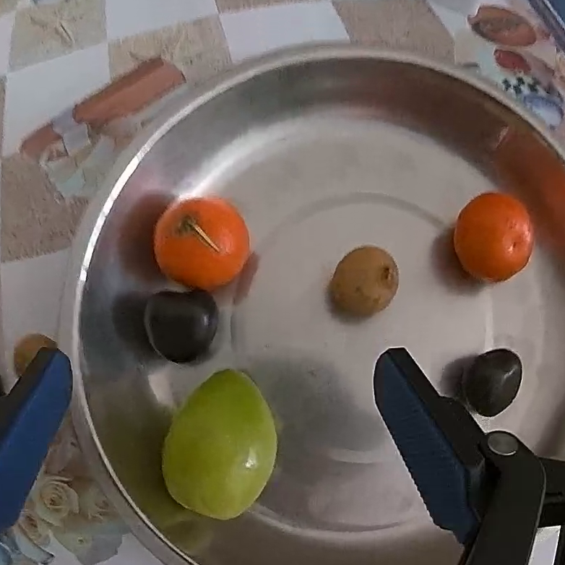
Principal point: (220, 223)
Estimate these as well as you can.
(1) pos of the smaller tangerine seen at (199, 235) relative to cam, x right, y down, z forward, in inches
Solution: (-0.3, 0.0, 6.2)
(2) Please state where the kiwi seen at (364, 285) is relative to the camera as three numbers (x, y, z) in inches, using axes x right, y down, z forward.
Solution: (2.1, 0.7, 6.1)
